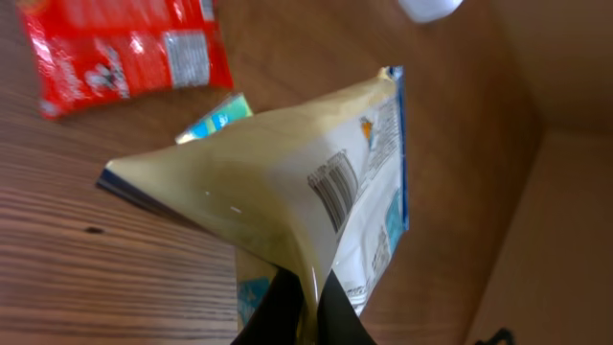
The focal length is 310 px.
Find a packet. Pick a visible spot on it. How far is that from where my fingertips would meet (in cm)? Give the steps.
Where the fingertips would meet: at (303, 283), depth ≈ 9.5 cm
Packet: at (120, 49), depth ≈ 21.1 cm
Ahead = object depth - fingertip depth = 21.1 - 9.5 = 11.6 cm
Right of the fingertips ≈ -12.7 cm
Down from the fingertips ≈ -11.9 cm
Straight-line distance = √(ahead² + right² + down²) = √(11.6² + (-12.7)² + (-11.9)²) = 20.9 cm
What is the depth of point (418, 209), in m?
0.561
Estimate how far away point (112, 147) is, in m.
0.252
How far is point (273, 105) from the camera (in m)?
0.334
